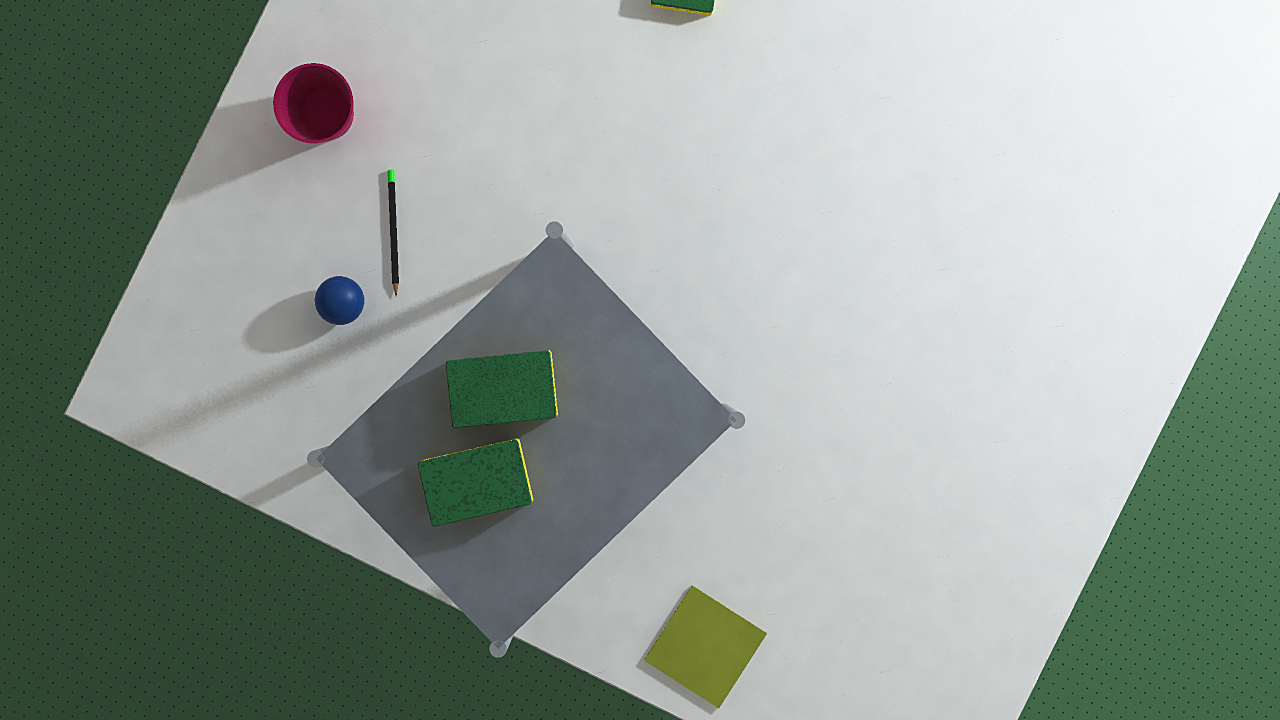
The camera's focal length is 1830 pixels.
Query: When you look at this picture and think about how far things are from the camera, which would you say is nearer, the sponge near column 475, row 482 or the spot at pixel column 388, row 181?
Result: the sponge near column 475, row 482
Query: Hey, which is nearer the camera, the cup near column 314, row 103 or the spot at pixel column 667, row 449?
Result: the spot at pixel column 667, row 449
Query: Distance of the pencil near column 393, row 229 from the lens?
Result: 2.14 m
